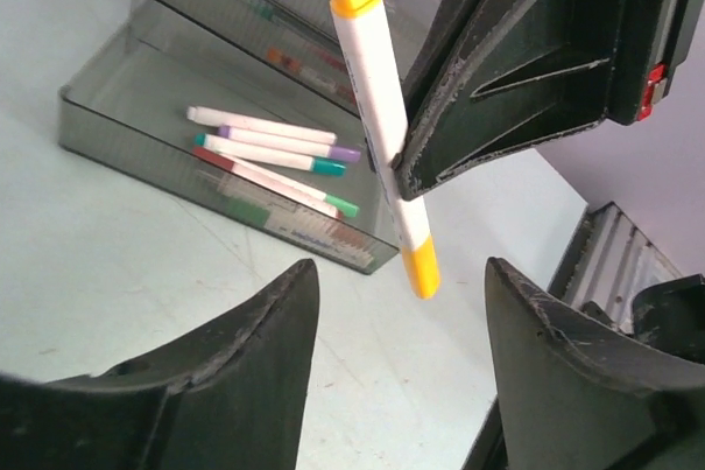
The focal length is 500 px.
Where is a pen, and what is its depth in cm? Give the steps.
Position in the image: (239, 134)
Opposite edges: (218, 131), (359, 157)
Size in pixels = √((359 - 218)² + (157 - 131)²) = 143 px
Physical size ≈ 12.1 cm
Depth = focal length · physical size / size in pixels = 500 · 12.1 / 143 = 42.3 cm
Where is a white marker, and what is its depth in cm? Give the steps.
Position in the image: (208, 117)
Opposite edges: (186, 112), (334, 141)
Size in pixels = √((334 - 186)² + (141 - 112)²) = 151 px
Physical size ≈ 11.9 cm
Depth = focal length · physical size / size in pixels = 500 · 11.9 / 151 = 39.4 cm
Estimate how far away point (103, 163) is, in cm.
33.6
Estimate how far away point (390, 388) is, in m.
0.366
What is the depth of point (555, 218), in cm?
60.7
